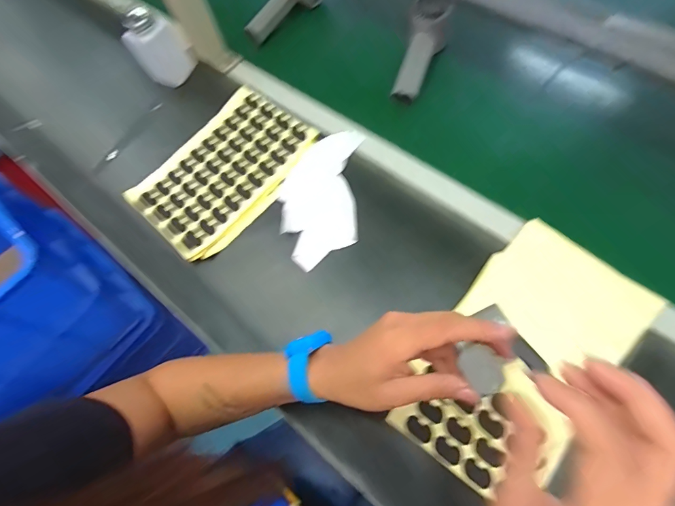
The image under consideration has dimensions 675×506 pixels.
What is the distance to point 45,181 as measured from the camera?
585 mm

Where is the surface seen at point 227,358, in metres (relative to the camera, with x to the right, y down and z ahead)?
(-0.105, 0.101, 0.365)

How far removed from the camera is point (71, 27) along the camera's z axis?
37.79 inches

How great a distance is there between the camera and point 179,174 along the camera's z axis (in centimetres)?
53.6

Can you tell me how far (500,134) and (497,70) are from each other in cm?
11.2

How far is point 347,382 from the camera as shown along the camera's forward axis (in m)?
0.280

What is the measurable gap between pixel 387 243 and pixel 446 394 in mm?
232

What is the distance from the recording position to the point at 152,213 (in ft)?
1.687

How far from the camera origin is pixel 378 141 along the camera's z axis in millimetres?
513

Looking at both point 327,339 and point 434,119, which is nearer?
point 327,339

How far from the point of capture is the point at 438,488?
380mm

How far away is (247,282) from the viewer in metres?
0.470

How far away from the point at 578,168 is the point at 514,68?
226mm

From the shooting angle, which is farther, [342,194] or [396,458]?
[342,194]

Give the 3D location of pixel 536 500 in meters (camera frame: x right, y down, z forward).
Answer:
(0.098, 0.122, 0.181)

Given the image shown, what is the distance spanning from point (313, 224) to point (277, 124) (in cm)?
16.8

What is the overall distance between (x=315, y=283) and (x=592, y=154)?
0.552 metres

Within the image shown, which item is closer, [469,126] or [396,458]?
[396,458]

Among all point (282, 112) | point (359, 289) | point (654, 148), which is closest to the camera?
point (359, 289)

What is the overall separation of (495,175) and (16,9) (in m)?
1.128

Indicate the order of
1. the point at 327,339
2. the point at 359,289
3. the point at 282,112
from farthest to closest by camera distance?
the point at 282,112
the point at 359,289
the point at 327,339

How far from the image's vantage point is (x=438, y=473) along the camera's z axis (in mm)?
387

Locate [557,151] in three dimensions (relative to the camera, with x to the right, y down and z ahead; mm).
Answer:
(396, -182, 668)
